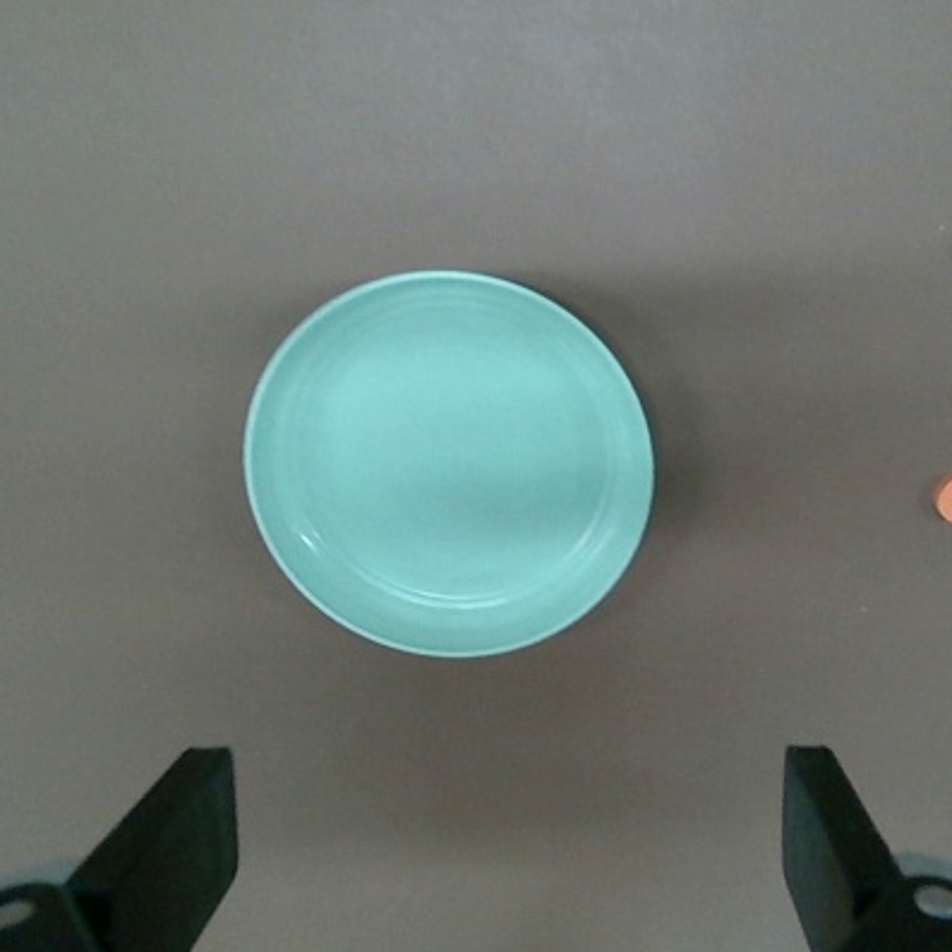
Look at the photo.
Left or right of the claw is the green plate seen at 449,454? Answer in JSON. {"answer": "left"}
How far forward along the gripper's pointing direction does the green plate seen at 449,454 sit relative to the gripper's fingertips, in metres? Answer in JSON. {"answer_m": 0.308}
